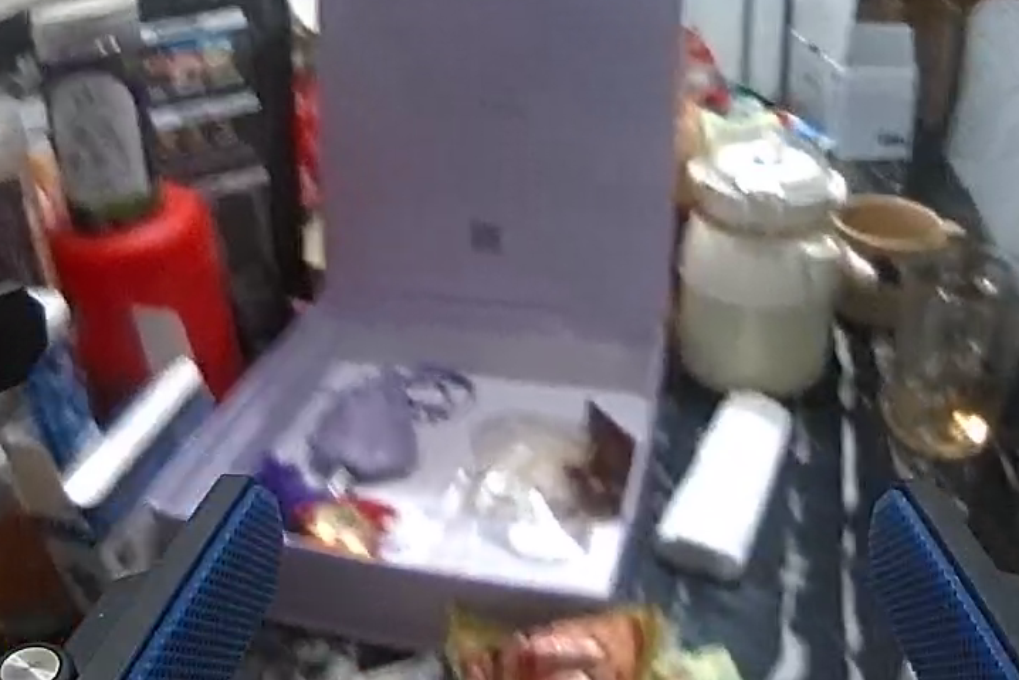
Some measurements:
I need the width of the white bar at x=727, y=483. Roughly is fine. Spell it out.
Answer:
Five centimetres.
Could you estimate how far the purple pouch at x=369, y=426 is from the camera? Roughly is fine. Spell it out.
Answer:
Forty-seven centimetres.
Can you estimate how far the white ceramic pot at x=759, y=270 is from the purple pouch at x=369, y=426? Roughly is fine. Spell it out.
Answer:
Twenty-four centimetres.
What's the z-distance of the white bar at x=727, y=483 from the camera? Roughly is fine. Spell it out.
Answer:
Forty-four centimetres.
